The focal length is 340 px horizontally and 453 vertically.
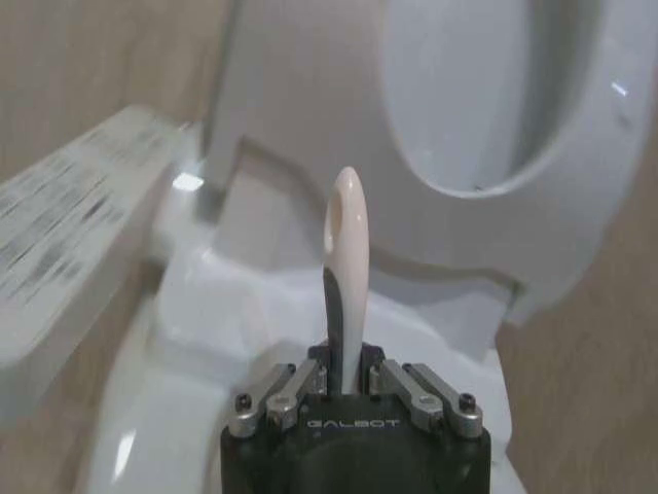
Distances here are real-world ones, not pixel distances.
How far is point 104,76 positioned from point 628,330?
2.948ft

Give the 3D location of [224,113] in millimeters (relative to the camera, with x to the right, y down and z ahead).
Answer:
(-84, -81, 260)

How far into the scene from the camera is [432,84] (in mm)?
345

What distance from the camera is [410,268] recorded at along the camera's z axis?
0.35 m

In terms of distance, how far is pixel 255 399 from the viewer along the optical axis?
127 mm

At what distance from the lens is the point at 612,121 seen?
30.2 cm

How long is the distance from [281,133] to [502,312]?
292mm

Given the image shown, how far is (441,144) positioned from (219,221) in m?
0.24

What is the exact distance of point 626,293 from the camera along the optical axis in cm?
56.0

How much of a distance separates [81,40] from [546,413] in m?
0.92

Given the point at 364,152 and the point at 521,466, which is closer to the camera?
the point at 364,152

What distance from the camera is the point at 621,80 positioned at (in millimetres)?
299

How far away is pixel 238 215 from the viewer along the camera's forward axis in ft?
0.97

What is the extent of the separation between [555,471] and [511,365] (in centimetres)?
16.9

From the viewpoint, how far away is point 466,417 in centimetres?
11.5

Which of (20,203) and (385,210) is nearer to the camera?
(20,203)

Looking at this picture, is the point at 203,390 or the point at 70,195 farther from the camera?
the point at 203,390

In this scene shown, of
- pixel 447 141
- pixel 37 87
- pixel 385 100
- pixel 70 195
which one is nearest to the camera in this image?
pixel 70 195

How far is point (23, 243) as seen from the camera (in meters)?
0.16

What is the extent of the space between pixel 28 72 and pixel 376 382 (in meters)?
0.63

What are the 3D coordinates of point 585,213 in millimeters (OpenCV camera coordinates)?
(247, -29, 322)

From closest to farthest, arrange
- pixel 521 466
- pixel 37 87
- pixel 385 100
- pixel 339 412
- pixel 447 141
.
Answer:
pixel 339 412 → pixel 385 100 → pixel 447 141 → pixel 37 87 → pixel 521 466

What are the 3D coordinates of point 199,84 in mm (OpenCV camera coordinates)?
(-222, -211, 558)
